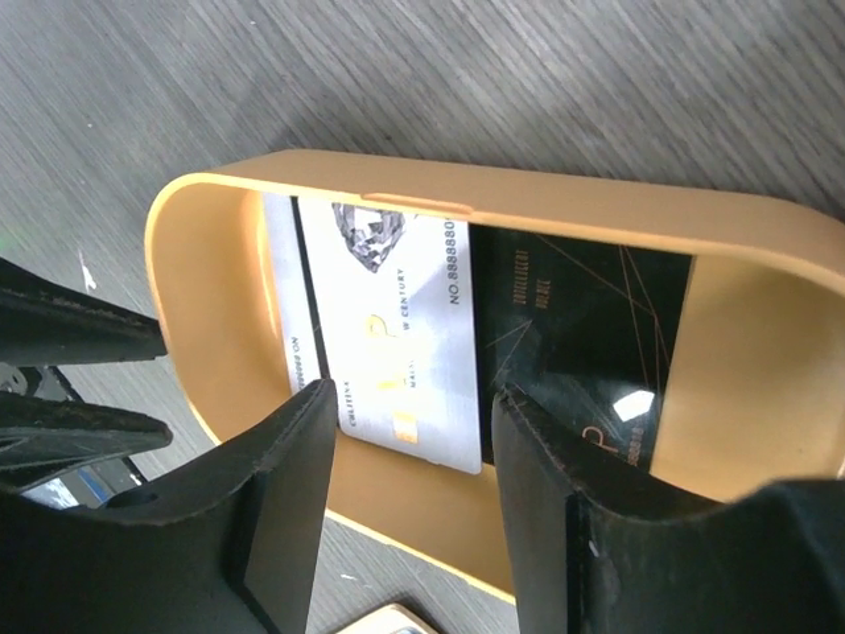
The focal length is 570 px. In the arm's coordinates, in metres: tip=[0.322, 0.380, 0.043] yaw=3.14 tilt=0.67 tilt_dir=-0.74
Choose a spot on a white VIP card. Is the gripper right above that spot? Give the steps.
White VIP card: at (388, 260)
Spot straight below the gripper: (440, 366)
Offset right in the image ~ -0.015 m
Offset up in the image ~ 0.030 m
Image right, in the arm's axes = (cos(yaw), sin(yaw)) = (cos(3.14), sin(3.14)) = (-1.000, 0.002)
Image up, in the arm's axes = (-sin(yaw), cos(yaw)) = (-0.002, -1.000)
Move = offset right * image right + offset up * image up = -0.015 * (-1.000, 0.002) + 0.030 * (-0.002, -1.000) = (0.015, -0.030) m
Goal = tip + move = (0.322, 0.380) + (0.015, -0.030) = (0.337, 0.350) m
Distance to move = sqrt(0.015**2 + (-0.030)**2) = 0.034 m
Lined up (within 0.02 m)? 0.034 >= 0.02, so no
